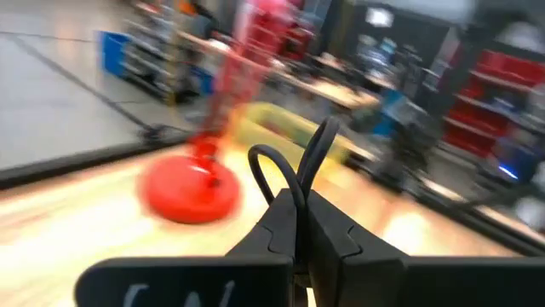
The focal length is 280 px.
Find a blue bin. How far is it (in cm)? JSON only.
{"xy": [114, 41], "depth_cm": 318.4}
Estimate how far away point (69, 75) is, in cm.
299.0
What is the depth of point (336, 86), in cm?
233.0
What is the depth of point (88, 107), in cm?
247.0
